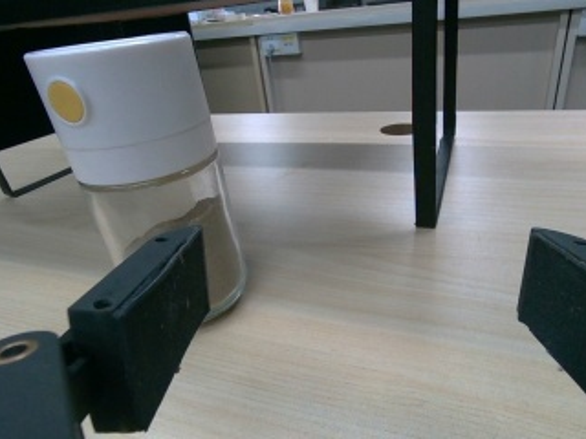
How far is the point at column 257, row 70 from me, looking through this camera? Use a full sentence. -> Looking through the camera, the point at column 257, row 70 is about 1.69m away.
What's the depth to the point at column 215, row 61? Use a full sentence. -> The point at column 215, row 61 has a depth from the camera of 1.74m.
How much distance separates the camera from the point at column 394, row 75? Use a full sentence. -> The depth of the point at column 394, row 75 is 1.48m.
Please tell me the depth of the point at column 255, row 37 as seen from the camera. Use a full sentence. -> From the viewpoint of this photo, the point at column 255, row 37 is 1.62m away.
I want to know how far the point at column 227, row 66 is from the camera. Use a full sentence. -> Relative to the camera, the point at column 227, row 66 sits at a depth of 1.74m.
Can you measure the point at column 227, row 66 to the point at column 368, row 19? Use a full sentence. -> Taking depth into account, the point at column 227, row 66 and the point at column 368, row 19 are 0.64m apart.
